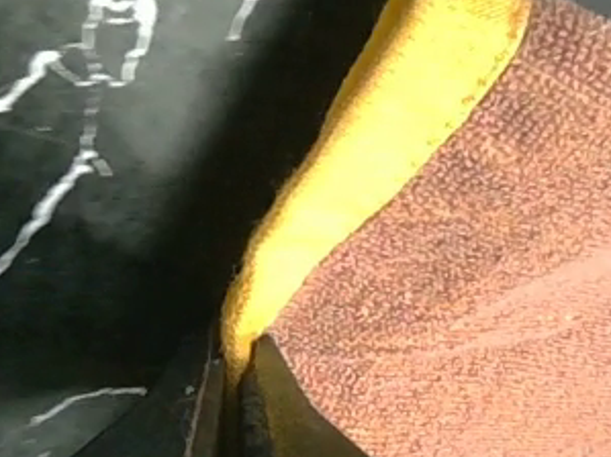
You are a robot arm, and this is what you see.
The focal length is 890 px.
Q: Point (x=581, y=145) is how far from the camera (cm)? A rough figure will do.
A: 15 cm
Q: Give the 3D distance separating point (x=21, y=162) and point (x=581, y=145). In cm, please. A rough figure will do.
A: 9 cm
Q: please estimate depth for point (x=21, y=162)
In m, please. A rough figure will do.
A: 0.12 m
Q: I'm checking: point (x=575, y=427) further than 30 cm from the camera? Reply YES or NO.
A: NO
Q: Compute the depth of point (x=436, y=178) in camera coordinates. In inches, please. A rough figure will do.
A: 6 in
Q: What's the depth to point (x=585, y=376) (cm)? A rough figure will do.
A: 20 cm
